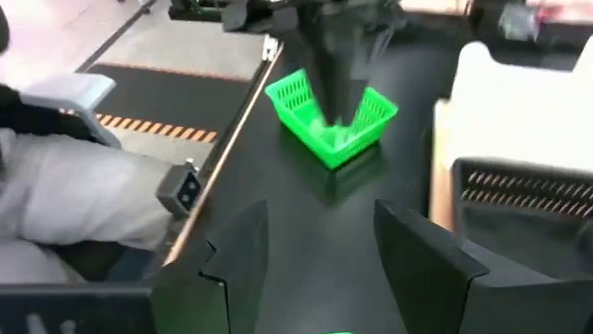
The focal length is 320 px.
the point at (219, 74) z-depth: 211 cm
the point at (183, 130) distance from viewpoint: 183 cm
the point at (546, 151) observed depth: 32 cm
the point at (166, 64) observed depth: 225 cm
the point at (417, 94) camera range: 52 cm
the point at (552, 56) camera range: 54 cm
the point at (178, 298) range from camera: 4 cm
